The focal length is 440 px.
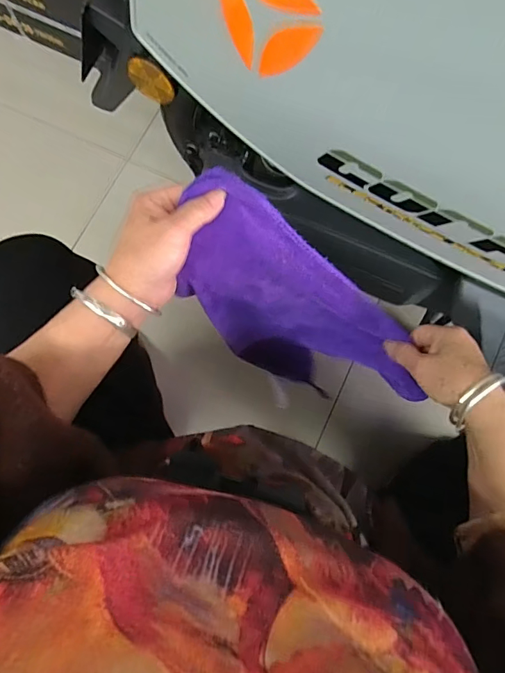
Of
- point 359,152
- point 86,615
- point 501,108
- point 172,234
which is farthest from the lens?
point 359,152

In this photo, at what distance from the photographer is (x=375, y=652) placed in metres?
0.20

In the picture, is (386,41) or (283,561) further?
(386,41)

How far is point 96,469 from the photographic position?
0.982ft

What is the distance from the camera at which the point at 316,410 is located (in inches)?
31.73

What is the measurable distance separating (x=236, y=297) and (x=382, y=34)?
35.8 centimetres

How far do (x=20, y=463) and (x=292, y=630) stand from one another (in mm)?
179

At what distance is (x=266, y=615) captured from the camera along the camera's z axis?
0.671 feet

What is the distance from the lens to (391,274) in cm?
55.9

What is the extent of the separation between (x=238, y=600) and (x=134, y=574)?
5.1 centimetres

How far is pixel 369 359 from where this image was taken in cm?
48.2

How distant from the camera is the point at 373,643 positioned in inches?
7.75

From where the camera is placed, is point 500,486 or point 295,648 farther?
point 500,486

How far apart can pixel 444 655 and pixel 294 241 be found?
12.08 inches

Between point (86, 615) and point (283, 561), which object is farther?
point (283, 561)

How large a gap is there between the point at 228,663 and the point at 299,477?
166 mm

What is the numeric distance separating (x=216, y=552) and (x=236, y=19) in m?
0.33

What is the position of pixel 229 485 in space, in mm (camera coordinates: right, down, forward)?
(-16, 104, 309)

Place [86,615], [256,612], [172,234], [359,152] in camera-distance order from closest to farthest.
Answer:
[86,615]
[256,612]
[172,234]
[359,152]

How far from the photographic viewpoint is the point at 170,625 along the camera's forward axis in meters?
0.19

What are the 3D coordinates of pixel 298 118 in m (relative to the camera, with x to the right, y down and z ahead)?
(0.060, -0.286, 0.579)

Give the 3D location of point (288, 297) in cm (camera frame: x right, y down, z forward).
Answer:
(3.6, -4.0, 44.4)

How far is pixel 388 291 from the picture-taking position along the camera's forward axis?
1.882 feet
